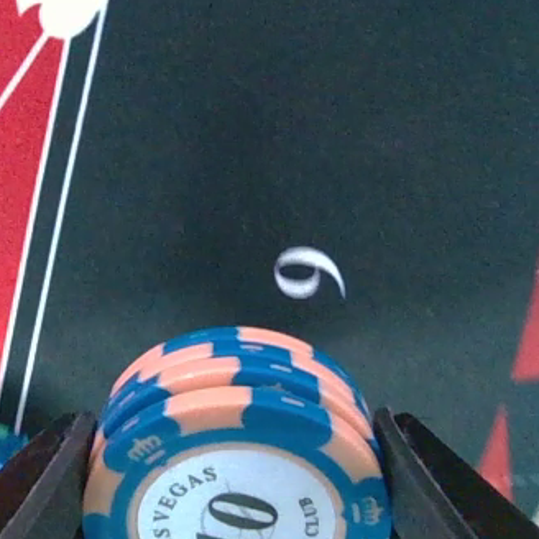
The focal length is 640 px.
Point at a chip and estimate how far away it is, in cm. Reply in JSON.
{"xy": [235, 500], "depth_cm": 7.6}
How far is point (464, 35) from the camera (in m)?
0.11
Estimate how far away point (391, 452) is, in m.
0.08
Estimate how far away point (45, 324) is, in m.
0.12
